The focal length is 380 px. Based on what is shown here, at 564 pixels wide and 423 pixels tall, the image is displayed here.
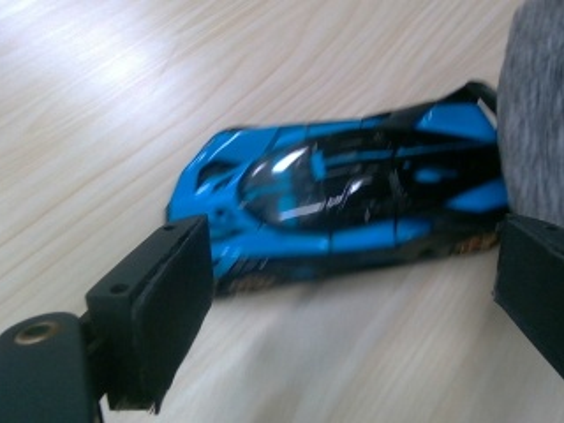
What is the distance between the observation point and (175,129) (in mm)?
201

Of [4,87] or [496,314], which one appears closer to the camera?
[496,314]

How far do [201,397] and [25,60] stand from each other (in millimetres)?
214

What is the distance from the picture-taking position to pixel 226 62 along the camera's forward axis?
224mm

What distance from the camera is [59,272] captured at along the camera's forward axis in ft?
0.548

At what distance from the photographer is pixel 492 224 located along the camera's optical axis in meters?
0.137

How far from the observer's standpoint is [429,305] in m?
0.148

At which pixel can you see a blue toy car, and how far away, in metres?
(341, 207), 0.141 metres

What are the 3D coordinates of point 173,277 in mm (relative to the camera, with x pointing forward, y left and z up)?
(80, 22, -13)

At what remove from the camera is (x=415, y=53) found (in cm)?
21.9

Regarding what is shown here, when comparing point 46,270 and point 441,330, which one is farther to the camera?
point 46,270

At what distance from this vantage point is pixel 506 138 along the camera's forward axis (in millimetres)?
124

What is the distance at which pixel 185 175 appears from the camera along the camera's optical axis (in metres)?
0.161

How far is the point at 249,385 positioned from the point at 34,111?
0.180 m

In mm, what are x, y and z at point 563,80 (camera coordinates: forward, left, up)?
(111, -88, 41)

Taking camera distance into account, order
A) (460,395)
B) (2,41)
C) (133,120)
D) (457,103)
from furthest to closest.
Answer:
(2,41) → (133,120) → (457,103) → (460,395)

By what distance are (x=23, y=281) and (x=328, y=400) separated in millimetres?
132

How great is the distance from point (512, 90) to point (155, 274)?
0.124 meters
